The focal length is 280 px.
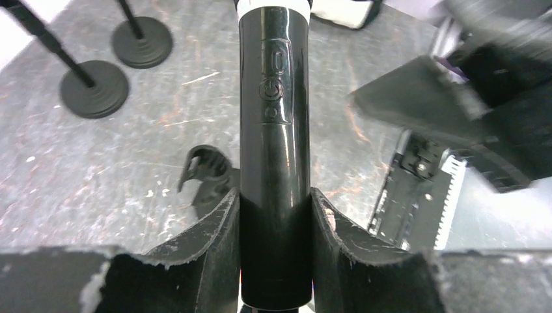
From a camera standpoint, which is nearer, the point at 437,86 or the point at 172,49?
the point at 437,86

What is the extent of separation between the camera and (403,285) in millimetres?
40

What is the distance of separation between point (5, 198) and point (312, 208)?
539 millimetres

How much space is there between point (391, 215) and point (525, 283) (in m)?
0.489

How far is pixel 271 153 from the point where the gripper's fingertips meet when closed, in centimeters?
3.7

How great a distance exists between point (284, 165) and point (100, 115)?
0.484 m

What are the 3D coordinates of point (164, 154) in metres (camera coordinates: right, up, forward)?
(-0.198, 0.005, 0.479)

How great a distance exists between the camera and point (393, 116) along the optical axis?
0.149m

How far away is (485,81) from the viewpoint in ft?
0.585

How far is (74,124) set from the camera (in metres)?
0.478

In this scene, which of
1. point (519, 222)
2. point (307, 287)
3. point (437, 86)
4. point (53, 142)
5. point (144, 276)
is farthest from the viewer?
point (519, 222)

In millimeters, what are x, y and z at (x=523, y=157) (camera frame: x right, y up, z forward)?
(147, 0, 169)

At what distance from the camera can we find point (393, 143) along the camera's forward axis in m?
0.531

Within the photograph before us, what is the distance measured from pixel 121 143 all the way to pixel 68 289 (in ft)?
1.675

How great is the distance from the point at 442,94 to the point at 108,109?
1.661ft

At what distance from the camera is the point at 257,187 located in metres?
0.118

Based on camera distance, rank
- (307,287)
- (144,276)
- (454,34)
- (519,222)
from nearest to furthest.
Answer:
(144,276) < (307,287) < (519,222) < (454,34)

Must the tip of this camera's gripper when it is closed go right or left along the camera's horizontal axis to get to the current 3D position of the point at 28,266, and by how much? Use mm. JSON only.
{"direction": "left", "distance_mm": 28}

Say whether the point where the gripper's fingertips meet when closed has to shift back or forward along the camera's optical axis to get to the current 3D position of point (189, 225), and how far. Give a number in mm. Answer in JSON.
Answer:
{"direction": "forward", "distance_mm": 299}

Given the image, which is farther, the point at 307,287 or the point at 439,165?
the point at 439,165

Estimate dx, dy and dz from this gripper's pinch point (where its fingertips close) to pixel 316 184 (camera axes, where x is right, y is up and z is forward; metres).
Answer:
(0.064, -0.029, 0.341)

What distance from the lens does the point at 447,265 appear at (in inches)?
1.30

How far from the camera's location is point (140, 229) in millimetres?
439

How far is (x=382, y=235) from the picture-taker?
1.553 feet

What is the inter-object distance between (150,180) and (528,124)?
0.473 metres

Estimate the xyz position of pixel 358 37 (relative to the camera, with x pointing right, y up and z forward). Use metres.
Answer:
(0.167, 0.257, 0.602)

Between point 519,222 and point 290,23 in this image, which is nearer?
point 290,23
